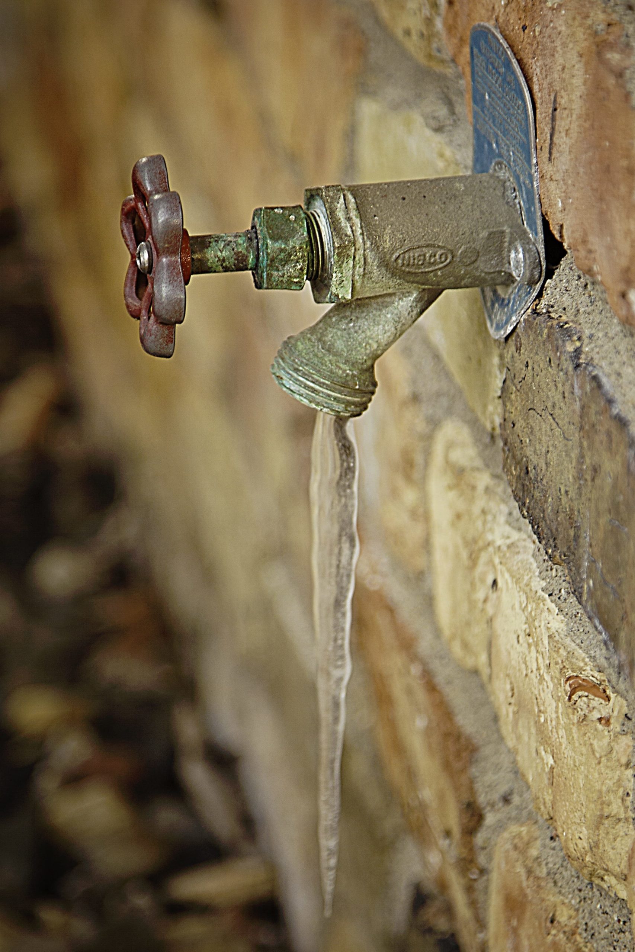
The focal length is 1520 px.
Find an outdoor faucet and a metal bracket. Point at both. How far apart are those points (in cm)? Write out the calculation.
Outdoor faucet: pixel (363, 245), depth ≈ 40.4 cm
Metal bracket: pixel (506, 157), depth ≈ 41.7 cm
Offset across the image ≈ 4.8 cm
Depth offset = 41.7 − 40.4 = 1.3 cm
Total distance = √(offset across the image² + depth offset²) = √(4.8² + 1.3²) = 5.0 cm
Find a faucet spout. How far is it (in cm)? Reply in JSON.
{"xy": [346, 350], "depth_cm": 43.3}
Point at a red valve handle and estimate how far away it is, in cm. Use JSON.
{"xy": [163, 256], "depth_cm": 39.1}
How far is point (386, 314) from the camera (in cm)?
43.3
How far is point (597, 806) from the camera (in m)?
0.411
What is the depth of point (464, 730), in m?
0.533
